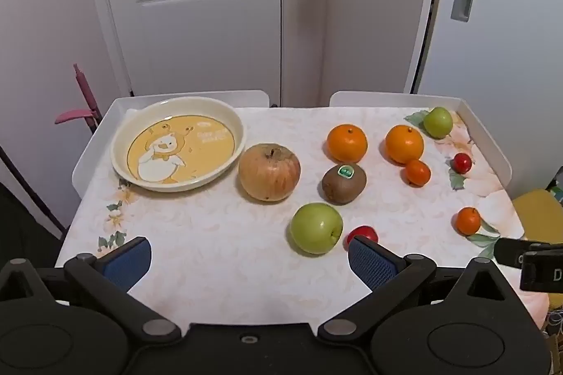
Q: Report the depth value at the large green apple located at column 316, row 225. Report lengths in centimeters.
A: I'd say 30.3 cm.
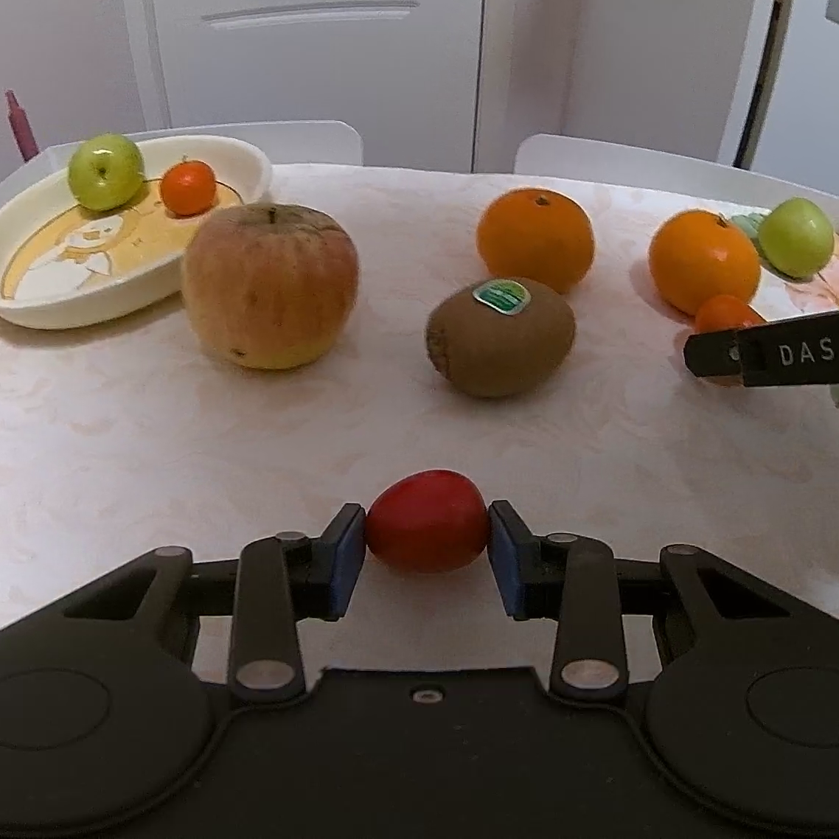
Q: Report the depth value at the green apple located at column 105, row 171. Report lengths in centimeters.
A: I'd say 28.5 cm.
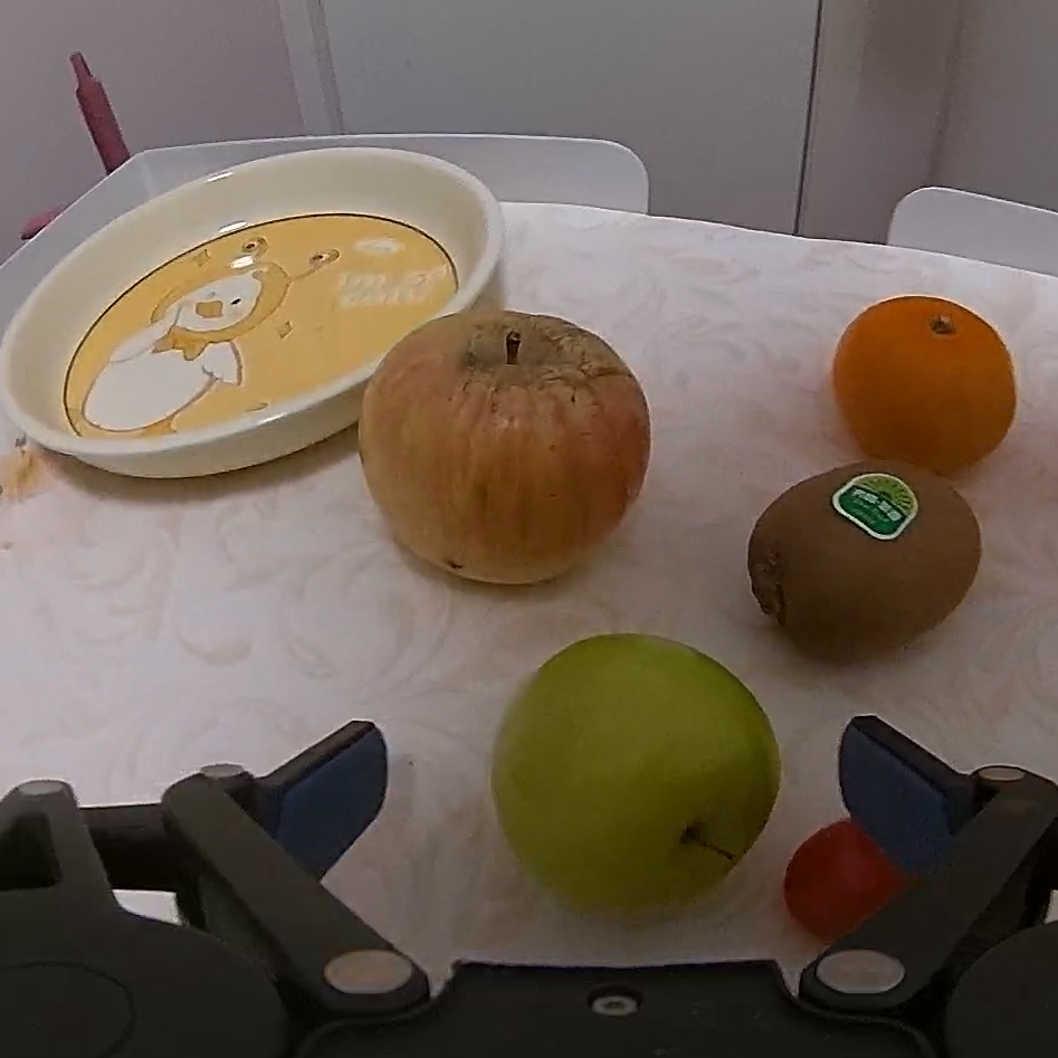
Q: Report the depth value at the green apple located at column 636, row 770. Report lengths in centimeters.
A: I'd say 13.8 cm.
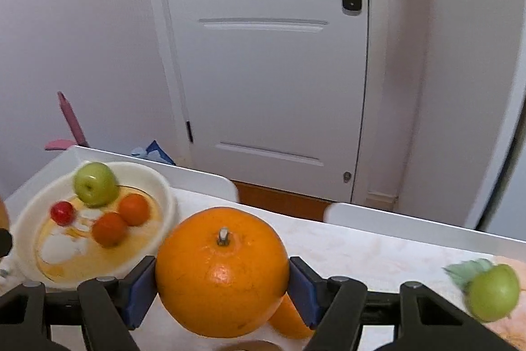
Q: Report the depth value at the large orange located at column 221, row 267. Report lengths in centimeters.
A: I'd say 11.4 cm.
